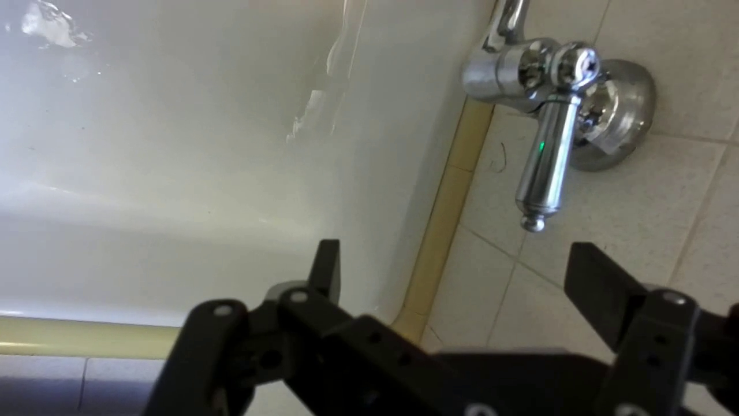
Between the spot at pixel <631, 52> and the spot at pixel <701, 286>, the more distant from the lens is the spot at pixel <631, 52>.
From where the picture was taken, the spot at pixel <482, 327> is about 13.9 inches away.
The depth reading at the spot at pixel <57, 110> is 16.8 inches.
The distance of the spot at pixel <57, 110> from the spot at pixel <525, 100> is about 17.8 inches.
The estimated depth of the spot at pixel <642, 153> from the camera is 9.8 inches.
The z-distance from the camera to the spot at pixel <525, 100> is 8.3 inches.
